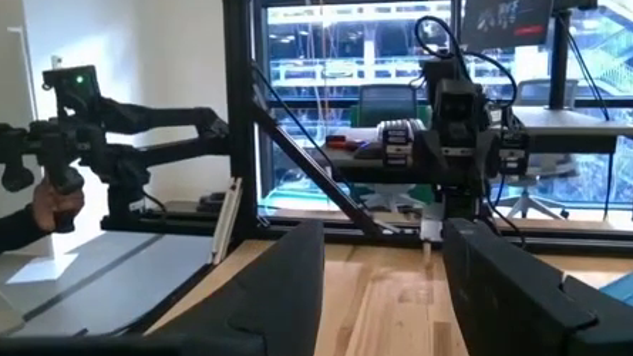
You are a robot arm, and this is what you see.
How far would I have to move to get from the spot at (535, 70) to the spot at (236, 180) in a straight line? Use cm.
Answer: Approximately 214.3 cm.
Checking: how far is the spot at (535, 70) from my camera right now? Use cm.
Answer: Approximately 237.7 cm.
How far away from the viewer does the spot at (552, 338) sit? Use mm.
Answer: Approximately 60 mm.
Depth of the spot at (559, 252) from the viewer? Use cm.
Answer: Approximately 68.4 cm.
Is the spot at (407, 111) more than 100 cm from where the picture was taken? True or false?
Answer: True.
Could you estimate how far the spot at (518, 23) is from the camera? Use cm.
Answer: Approximately 124.5 cm.
